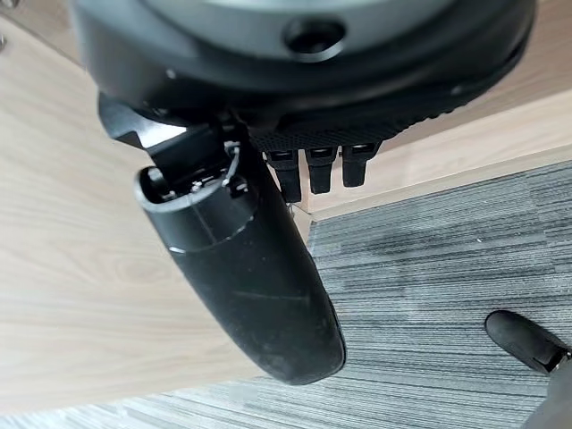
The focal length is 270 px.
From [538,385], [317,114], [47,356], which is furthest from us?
[538,385]

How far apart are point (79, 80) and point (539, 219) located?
762mm

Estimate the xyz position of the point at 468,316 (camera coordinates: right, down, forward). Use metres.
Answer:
(0.359, 0.183, 0.526)

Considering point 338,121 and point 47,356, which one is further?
point 47,356

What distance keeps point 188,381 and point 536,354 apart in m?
0.579

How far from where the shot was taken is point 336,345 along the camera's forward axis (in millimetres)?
97

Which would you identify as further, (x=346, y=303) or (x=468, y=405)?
(x=346, y=303)

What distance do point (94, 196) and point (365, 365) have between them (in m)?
0.618

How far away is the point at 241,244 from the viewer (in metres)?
0.063

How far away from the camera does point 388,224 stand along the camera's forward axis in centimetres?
66.2

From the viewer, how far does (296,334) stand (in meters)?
0.080

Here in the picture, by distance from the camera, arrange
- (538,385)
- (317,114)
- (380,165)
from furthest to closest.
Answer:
(380,165) > (538,385) > (317,114)

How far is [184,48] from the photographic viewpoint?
42mm

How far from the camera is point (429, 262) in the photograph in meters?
0.590

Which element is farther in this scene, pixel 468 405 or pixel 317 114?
pixel 468 405

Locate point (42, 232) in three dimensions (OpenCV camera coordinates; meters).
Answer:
(-0.277, 0.011, 0.310)

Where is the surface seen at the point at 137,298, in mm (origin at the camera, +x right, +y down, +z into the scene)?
(-215, 111, 396)

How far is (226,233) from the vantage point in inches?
2.41

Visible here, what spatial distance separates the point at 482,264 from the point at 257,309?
61.3cm

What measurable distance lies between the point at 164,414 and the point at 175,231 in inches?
46.84

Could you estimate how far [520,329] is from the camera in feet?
1.477

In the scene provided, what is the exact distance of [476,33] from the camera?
0.137ft

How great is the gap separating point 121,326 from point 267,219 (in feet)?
1.375
